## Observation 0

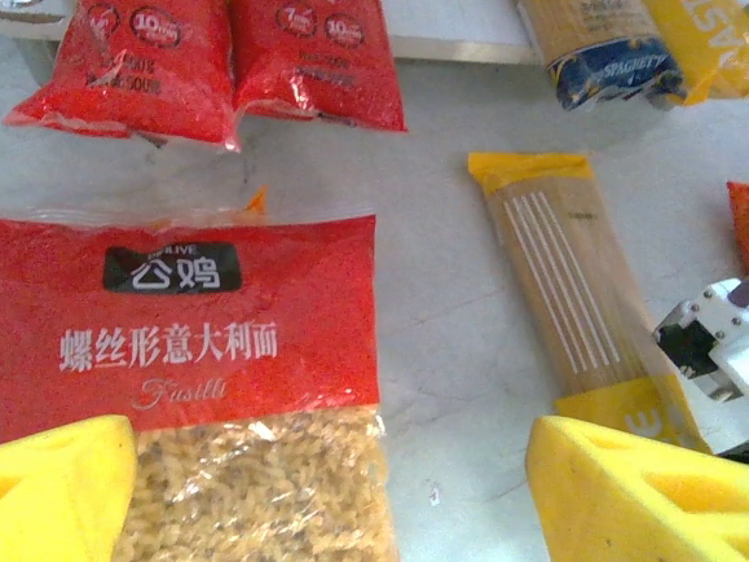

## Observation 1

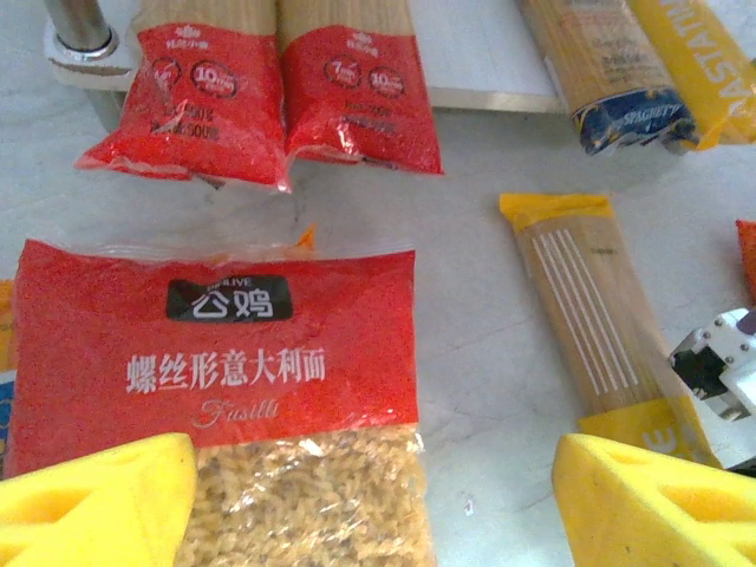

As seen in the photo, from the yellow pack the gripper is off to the left.
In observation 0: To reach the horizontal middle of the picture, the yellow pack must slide left.
